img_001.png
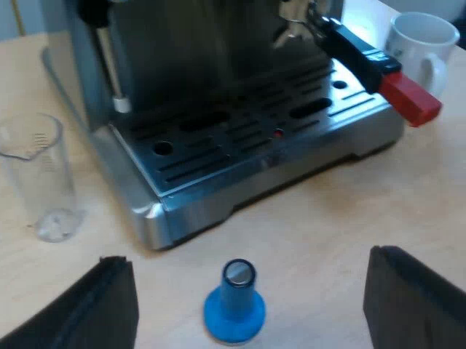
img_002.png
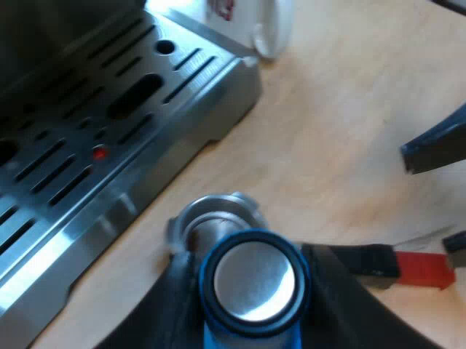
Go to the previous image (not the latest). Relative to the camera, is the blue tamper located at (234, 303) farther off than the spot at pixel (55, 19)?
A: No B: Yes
A
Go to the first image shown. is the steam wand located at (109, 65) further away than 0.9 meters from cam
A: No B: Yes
A
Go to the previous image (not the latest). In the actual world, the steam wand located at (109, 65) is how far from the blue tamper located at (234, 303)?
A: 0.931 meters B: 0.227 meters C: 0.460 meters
B
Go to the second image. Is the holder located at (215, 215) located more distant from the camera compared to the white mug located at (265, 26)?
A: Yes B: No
B
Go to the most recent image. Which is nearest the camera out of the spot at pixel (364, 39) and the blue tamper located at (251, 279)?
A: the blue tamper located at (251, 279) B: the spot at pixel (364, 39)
A
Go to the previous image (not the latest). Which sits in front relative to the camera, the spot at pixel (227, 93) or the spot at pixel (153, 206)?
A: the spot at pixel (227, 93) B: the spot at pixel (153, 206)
B
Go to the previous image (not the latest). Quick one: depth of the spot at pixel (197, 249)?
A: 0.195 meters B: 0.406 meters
B
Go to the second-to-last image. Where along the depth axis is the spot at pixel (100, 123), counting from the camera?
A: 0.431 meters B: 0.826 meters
A
